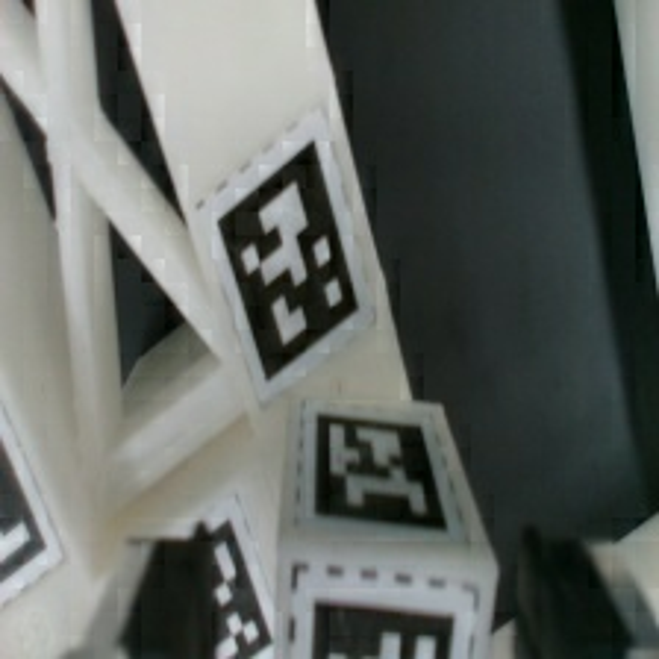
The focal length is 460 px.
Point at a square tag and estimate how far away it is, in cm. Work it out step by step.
Location: (283, 245)
Edge pixels: (220, 276), (350, 238)
Span in pixels = √((350 − 220)² + (276 − 238)²) = 135 px
Actual span ≈ 2.5 cm
Distance from the camera = focal length × actual span / span in pixels = 460 × 2.5 / 135 = 8.5 cm
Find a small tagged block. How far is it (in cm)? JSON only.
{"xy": [27, 539], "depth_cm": 10.1}
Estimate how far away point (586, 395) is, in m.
0.204
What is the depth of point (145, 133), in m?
0.177
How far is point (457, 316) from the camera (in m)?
0.194
